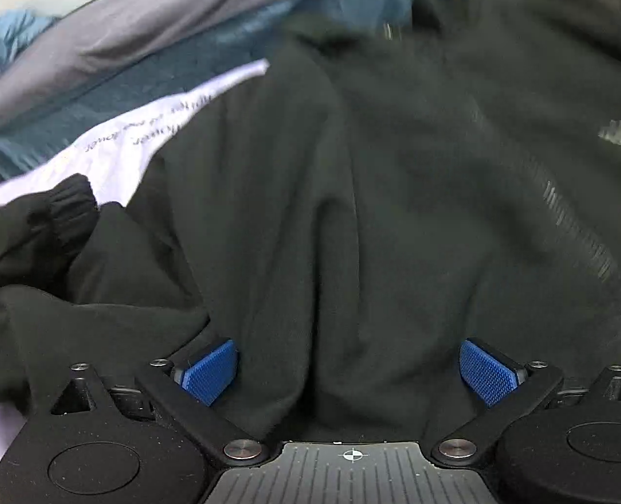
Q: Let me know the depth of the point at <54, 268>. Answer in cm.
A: 18.2 cm
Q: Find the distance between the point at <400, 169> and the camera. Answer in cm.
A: 18.7 cm
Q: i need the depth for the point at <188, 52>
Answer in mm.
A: 636 mm
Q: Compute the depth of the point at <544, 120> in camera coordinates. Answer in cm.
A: 17.8 cm
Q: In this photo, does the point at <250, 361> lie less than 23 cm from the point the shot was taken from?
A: yep
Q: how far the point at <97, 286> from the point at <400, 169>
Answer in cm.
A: 18.3 cm
